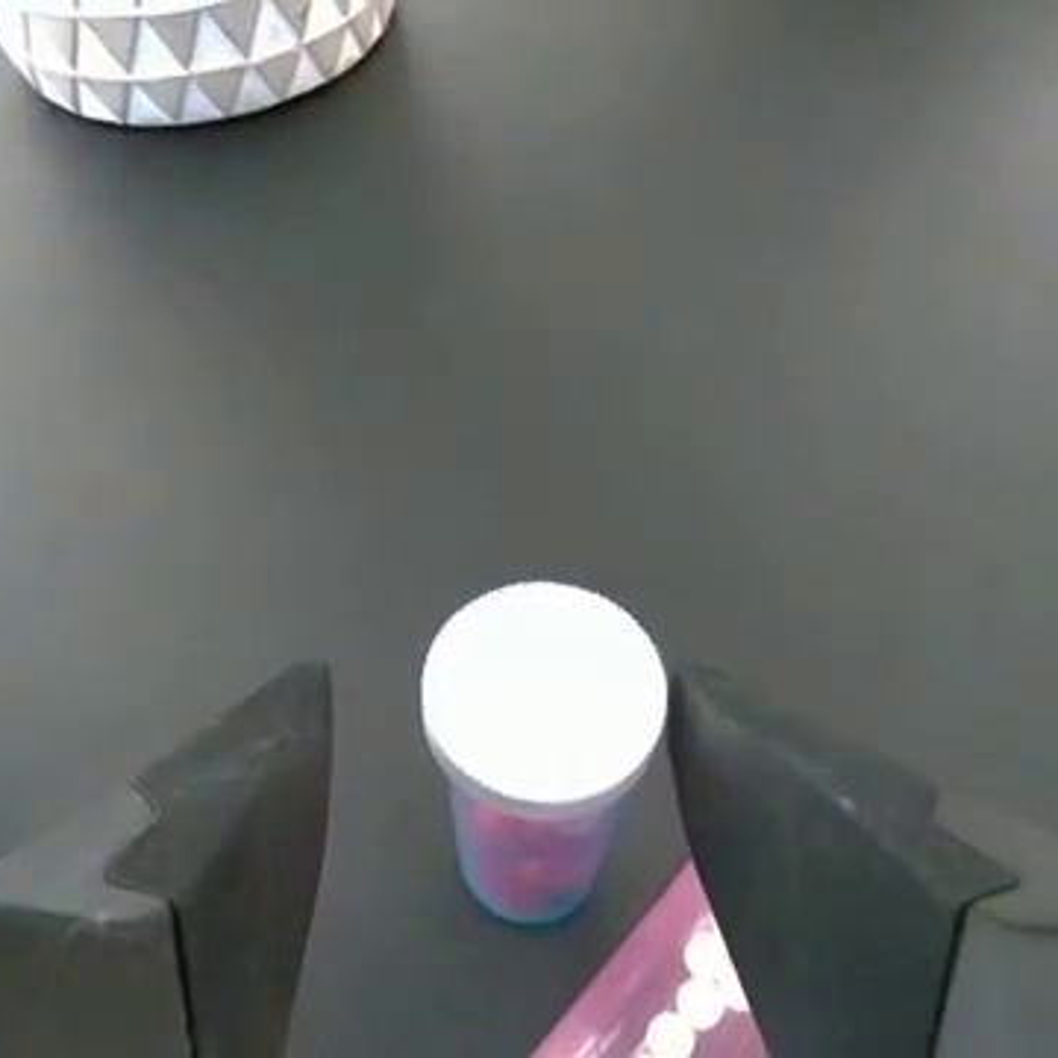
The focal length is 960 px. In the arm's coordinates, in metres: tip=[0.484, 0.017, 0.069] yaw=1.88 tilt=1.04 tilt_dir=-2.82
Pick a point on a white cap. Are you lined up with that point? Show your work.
White cap: pixel (548, 718)
Going straight down, the gripper lands at: (504, 704)
Gap right in the image ≈ 0.004 m
Gap up in the image ≈ -0.005 m
Image right, in the arm's axes = (cos(yaw), sin(yaw)) = (cos(1.88), sin(1.88)) = (-0.304, 0.953)
Image up, in the arm's axes = (-sin(yaw), cos(yaw)) = (-0.953, -0.304)
Move = gap right * image right + gap up * image up = 0.004 * (-0.304, 0.953) + (-0.005) * (-0.953, -0.304) = (0.004, 0.005) m
Target = tip + move = (0.484, 0.017) + (0.004, 0.005) = (0.488, 0.022) m
Length of the move = sqrt(0.004^2 + 0.005^2) = 0.006 m
Lined up (within 0.02 m)? 0.006 < 0.02, so yes
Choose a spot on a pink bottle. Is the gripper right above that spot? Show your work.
Pink bottle: pixel (650, 994)
Going straight down, the gripper lands at: (504, 704)
Gap right in the image ≈ 0.022 m
Gap up in the image ≈ -0.019 m
Image right, in the arm's axes = (cos(yaw), sin(yaw)) = (cos(1.88), sin(1.88)) = (-0.304, 0.953)
Image up, in the arm's axes = (-sin(yaw), cos(yaw)) = (-0.953, -0.304)
Move = gap right * image right + gap up * image up = 0.022 * (-0.304, 0.953) + (-0.019) * (-0.953, -0.304) = (0.011, 0.027) m
Target = tip + move = (0.484, 0.017) + (0.011, 0.027) = (0.495, 0.044) m
Length of the move = sqrt(0.011^2 + 0.027^2) = 0.029 m
Lined up (within 0.02 m)? 0.029 >= 0.02, so no
